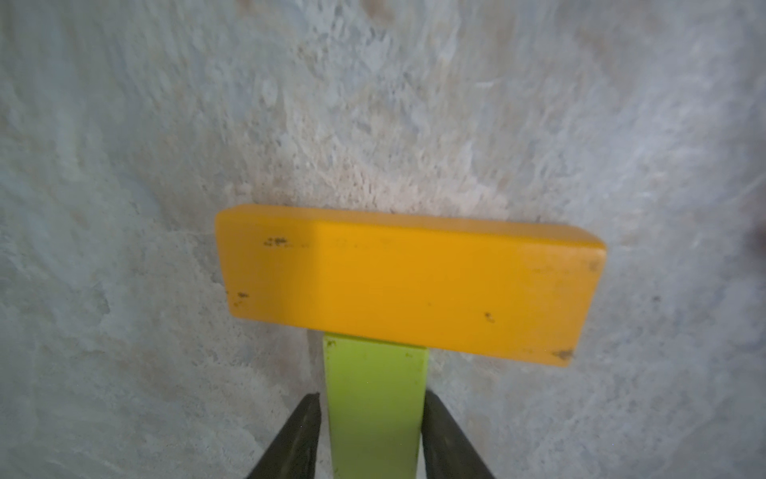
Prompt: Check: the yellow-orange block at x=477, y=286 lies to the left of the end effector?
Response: No.

